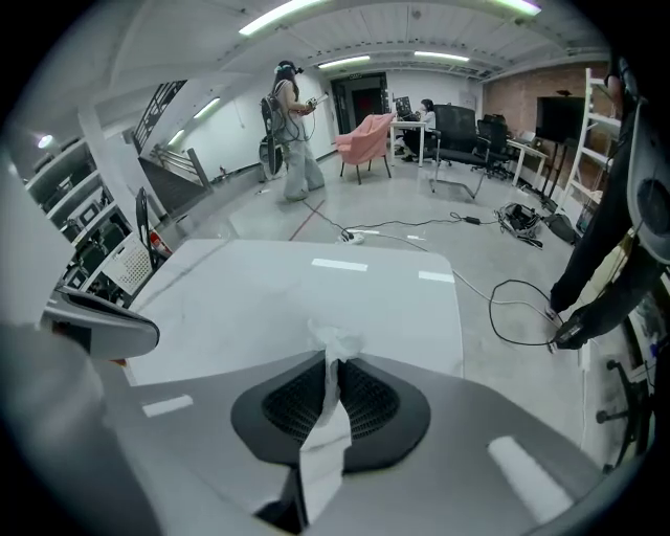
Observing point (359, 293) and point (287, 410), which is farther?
point (359, 293)

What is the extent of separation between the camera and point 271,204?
1.86 metres

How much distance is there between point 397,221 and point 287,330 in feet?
3.85

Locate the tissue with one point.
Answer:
(334, 345)

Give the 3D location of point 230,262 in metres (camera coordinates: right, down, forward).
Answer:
(-0.284, -0.030, 0.383)

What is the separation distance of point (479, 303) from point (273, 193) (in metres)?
2.71

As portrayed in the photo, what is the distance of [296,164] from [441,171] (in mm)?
2206

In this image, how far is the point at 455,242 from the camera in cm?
90.1

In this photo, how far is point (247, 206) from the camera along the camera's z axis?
2.06m

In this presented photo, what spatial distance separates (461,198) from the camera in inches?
51.53

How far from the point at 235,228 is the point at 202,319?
5.605ft

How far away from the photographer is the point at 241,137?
324.5cm

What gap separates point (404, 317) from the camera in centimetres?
21.4

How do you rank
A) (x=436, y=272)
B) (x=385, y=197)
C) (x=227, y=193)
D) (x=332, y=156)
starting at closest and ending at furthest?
(x=436, y=272), (x=385, y=197), (x=227, y=193), (x=332, y=156)

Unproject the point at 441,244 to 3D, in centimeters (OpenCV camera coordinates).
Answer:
(68.3, -18.7, 90.7)

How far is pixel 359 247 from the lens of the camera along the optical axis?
12.98 inches

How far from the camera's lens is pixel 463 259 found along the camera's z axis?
2.619 feet

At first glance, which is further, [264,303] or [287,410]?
[264,303]
